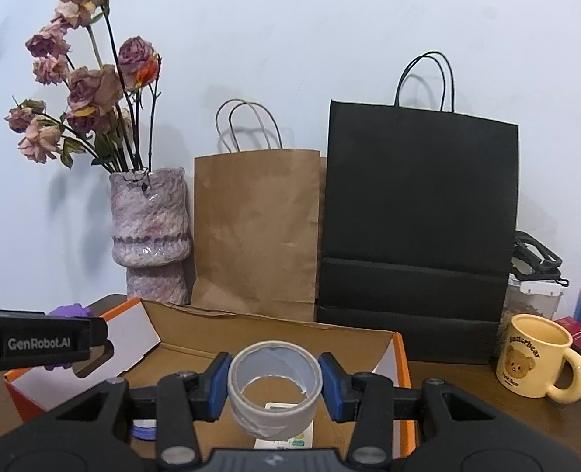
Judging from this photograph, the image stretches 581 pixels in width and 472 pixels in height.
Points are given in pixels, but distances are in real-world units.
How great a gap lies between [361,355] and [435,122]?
29.4cm

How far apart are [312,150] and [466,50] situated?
32.6 cm

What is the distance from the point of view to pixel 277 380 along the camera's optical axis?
0.346 metres

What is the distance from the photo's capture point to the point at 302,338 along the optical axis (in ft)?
1.152

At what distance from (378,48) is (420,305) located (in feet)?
1.304

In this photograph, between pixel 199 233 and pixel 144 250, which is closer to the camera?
pixel 144 250

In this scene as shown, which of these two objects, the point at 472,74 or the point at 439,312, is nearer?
the point at 439,312

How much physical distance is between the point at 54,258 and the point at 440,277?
838 millimetres

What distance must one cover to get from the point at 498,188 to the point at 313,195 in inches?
9.95

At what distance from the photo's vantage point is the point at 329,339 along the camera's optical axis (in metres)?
0.343

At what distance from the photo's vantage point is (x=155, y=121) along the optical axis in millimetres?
548

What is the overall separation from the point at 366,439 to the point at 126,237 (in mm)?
472

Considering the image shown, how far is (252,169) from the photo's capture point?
47.0 centimetres

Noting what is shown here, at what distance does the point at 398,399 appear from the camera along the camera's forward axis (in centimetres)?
8.5

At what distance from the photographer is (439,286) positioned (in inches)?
14.94

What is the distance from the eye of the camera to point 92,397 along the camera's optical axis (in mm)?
69

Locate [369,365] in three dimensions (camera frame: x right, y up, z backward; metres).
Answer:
(0.091, -0.143, -0.337)

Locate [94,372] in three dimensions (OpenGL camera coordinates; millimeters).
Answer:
(-215, -142, -285)

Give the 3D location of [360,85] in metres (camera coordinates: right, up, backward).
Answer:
(0.111, 0.240, -0.467)

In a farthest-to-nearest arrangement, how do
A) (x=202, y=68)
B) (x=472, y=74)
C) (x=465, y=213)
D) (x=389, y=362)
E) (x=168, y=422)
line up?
1. (x=202, y=68)
2. (x=472, y=74)
3. (x=465, y=213)
4. (x=389, y=362)
5. (x=168, y=422)

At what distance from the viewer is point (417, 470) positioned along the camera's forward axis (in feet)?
0.144

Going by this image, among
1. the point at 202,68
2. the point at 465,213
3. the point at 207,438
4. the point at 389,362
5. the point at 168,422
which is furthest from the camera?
the point at 202,68

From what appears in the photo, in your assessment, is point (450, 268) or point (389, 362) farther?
point (450, 268)
